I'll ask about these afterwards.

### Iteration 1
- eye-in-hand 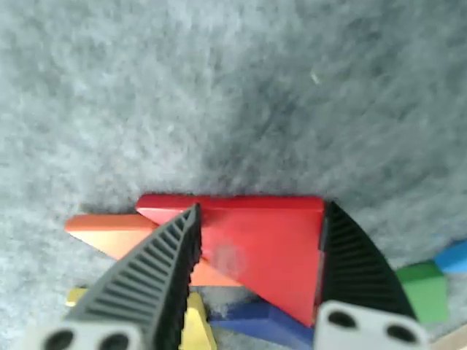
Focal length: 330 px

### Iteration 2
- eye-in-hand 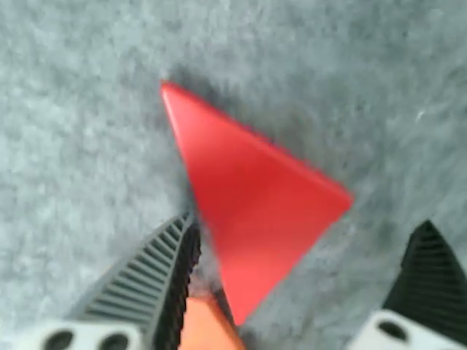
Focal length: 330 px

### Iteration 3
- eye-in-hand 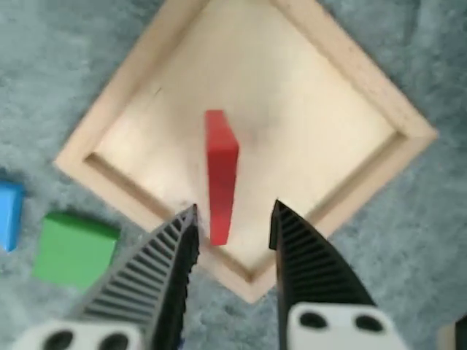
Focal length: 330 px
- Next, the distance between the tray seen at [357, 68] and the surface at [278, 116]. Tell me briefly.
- Close to 40 mm.
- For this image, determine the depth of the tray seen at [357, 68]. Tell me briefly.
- 146 mm.
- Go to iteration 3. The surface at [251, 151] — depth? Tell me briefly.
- I'd estimate 161 mm.
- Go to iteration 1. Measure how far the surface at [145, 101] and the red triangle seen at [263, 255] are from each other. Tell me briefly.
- ~74 mm
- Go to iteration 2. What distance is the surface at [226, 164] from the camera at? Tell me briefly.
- The surface at [226, 164] sits about 101 mm away.
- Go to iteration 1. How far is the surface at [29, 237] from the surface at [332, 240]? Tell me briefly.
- Close to 124 mm.
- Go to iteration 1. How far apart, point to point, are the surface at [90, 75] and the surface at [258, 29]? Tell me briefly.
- Just about 48 mm.
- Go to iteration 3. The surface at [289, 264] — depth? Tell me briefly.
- Approximately 94 mm.
